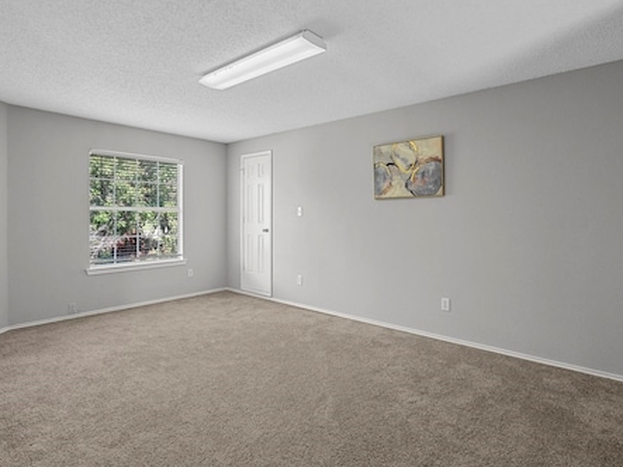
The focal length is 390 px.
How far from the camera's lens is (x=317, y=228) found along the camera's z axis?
16.7ft

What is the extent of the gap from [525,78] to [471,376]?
2.55 meters

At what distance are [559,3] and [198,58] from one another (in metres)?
2.40

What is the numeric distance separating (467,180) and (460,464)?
2521mm

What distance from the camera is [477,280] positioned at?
3.69m

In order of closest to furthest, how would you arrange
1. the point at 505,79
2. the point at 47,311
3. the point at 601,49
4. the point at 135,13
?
the point at 135,13 → the point at 601,49 → the point at 505,79 → the point at 47,311

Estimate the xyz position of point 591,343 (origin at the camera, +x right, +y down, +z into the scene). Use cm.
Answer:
(223, 87, 307)

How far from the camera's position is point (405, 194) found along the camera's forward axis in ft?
13.7

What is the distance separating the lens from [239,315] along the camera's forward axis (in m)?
4.87

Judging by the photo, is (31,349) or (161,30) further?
(31,349)

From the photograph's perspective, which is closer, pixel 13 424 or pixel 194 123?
pixel 13 424

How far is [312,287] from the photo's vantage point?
203 inches

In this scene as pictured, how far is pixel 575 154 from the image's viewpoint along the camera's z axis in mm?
3085

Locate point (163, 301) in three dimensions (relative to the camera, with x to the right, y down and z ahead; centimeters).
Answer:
(-206, 95, 562)

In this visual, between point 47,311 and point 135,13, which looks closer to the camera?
point 135,13

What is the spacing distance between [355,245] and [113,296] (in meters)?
3.17

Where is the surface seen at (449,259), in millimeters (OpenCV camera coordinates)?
(1385, 254, 3883)

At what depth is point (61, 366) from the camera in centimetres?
335

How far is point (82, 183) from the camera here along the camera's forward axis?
4833 mm

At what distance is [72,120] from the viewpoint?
472 cm

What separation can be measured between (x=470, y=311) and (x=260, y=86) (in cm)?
290

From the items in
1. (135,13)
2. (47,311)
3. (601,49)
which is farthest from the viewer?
(47,311)

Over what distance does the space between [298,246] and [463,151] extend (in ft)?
8.16
